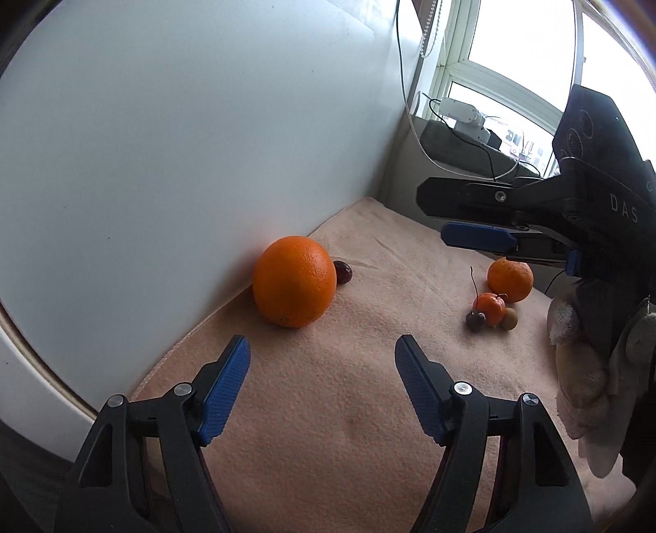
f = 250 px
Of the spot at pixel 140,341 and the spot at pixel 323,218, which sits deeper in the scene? The spot at pixel 323,218.
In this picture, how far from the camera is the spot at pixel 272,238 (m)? 0.216 meters.
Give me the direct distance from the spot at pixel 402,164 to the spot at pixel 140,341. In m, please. 0.566 meters.
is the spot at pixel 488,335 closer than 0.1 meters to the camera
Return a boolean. False
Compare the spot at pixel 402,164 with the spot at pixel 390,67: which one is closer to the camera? The spot at pixel 390,67.
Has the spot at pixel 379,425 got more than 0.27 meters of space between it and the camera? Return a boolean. False
